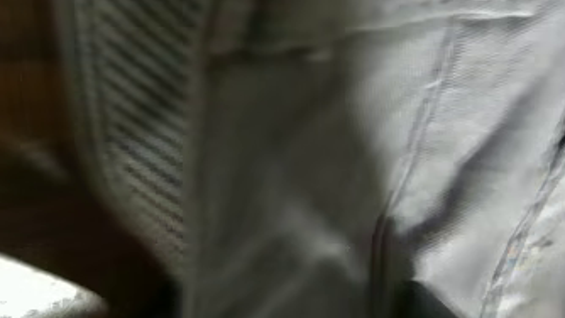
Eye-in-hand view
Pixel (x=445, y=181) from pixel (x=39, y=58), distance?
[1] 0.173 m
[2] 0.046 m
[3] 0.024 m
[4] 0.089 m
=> 4
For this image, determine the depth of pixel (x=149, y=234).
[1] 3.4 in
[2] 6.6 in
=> 1
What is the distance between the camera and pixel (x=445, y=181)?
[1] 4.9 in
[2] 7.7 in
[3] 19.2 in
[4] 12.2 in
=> 1
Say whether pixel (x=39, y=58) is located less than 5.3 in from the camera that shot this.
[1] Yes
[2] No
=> 1
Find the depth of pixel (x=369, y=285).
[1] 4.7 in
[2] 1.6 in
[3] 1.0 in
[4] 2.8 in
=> 1
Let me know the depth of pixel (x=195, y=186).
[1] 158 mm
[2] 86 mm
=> 2
